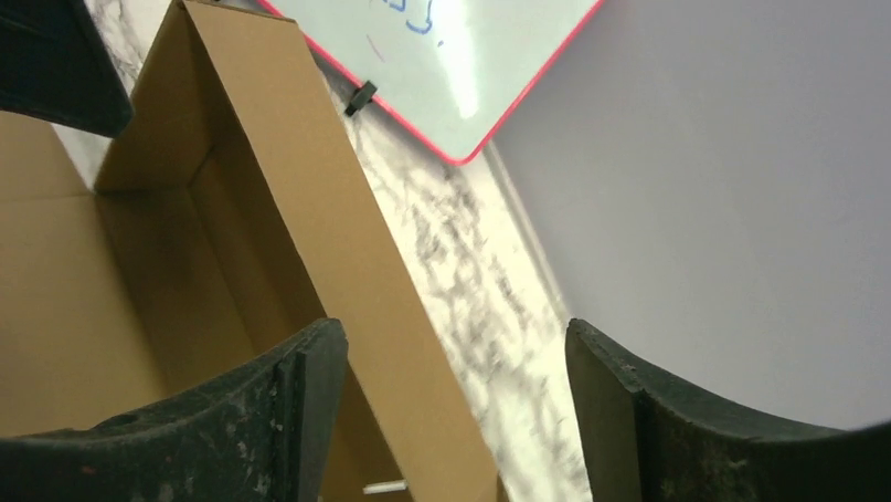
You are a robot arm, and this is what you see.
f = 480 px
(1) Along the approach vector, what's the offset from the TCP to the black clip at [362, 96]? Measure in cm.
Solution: About 36 centimetres.
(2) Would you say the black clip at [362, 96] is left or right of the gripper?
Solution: It's left for the black clip at [362, 96].
